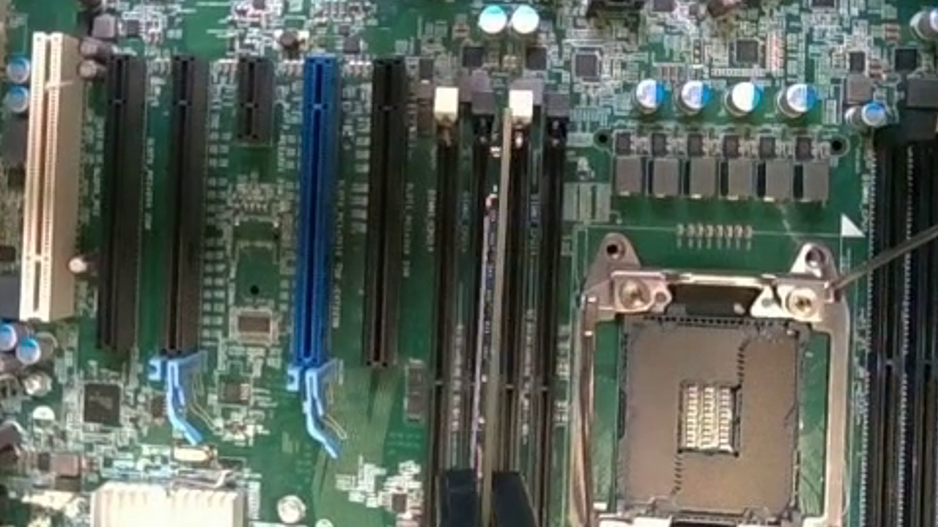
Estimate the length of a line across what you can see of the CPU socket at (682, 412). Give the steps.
Physical size ≈ 7.8 cm
Endpoints: (572, 407), (846, 420)
Size in the image = sqrt((846 - 572)^2 + (420 - 407)^2) = 274 px
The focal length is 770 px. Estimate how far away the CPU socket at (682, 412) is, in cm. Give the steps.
Depth = focal length * physical size / size in the image = 770 * 7.8 / 274 = 21.9 cm
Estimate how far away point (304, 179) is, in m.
0.23
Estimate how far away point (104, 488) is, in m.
0.23
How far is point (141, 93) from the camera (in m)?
0.24
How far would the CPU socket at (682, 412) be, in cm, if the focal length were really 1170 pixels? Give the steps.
Depth = focal length * physical size / size in the image = 1170 * 7.8 / 274 = 33.3 cm
